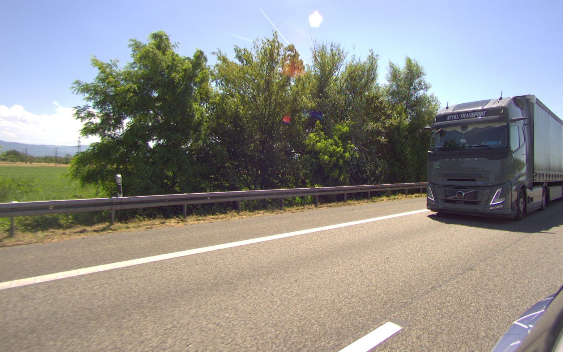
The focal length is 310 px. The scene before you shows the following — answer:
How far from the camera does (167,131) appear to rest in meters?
11.8

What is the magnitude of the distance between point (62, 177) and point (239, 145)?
669 cm

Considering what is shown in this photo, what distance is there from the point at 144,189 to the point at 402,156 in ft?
62.1

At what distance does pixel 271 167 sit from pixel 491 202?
9118 millimetres

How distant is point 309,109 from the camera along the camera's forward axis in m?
18.5

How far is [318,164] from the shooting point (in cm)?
1630

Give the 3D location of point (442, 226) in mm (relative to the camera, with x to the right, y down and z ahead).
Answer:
(4284, 1292, 8250)

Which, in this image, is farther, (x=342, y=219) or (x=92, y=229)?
(x=342, y=219)

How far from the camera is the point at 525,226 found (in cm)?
828

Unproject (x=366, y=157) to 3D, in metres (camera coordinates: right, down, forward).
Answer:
(6.72, -1.43, 24.36)

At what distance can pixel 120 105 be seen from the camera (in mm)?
10752

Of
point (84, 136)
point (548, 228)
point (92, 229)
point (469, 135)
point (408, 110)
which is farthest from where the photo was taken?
point (408, 110)

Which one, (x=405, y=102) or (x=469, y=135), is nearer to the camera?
(x=469, y=135)

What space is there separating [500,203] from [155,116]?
39.3 feet

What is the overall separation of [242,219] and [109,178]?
557 cm

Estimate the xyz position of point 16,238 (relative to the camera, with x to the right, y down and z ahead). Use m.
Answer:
(-5.69, 1.29, 6.56)

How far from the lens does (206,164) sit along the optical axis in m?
12.7

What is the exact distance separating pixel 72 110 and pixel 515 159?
44.8 feet

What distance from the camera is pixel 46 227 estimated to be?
8506 mm

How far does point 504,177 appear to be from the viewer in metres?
8.95

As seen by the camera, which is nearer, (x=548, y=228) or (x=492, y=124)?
(x=548, y=228)

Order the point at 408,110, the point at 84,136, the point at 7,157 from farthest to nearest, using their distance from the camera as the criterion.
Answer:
1. the point at 408,110
2. the point at 84,136
3. the point at 7,157

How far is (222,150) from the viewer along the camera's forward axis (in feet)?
43.1
